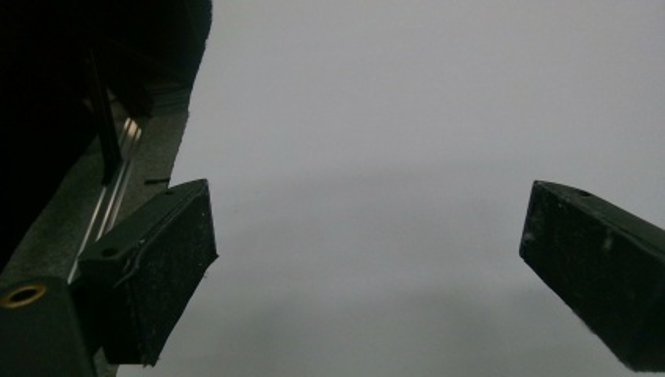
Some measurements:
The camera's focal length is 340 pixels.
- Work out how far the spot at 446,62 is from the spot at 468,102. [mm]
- About 43 mm, straight-line.
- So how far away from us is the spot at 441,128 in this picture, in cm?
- Looks like 19.2 cm.
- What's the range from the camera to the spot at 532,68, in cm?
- Its depth is about 21.5 cm.
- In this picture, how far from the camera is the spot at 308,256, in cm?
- It's 15.3 cm away.
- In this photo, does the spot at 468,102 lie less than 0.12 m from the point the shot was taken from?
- Nope.
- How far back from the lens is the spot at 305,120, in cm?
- Depth: 21.1 cm.
